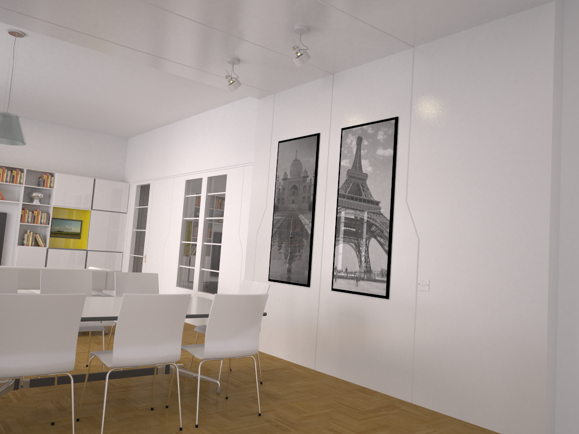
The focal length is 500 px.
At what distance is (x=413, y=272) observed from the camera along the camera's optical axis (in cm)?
459

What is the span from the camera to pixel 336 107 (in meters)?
5.66

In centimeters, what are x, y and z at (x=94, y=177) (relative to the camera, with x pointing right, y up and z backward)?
(-414, 61, -1062)

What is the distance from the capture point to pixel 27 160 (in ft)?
32.3

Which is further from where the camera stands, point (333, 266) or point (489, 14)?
point (333, 266)

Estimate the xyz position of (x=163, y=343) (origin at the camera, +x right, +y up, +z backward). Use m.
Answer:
(-0.84, -0.92, -3.36)

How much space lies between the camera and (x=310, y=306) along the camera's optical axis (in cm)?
562

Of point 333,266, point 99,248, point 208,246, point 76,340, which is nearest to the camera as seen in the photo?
point 76,340

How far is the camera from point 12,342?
2799mm

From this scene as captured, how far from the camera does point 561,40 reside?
391 cm

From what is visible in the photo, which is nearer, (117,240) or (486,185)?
(486,185)

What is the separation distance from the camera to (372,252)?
196 inches

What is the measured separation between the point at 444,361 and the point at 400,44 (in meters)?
2.95

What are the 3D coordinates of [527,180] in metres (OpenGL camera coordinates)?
(1.84, 0.20, -3.86)

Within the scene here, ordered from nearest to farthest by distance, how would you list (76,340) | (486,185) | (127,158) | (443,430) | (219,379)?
(76,340) → (443,430) → (486,185) → (219,379) → (127,158)

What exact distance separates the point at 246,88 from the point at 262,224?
1.77m

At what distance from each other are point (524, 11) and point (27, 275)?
19.3 ft

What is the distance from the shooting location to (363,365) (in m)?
4.93

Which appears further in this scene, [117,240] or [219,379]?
[117,240]

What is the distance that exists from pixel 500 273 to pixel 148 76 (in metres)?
5.13

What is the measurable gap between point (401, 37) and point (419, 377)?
10.2ft

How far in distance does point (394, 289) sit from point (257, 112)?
10.9ft

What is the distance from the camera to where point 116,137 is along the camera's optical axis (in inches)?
431
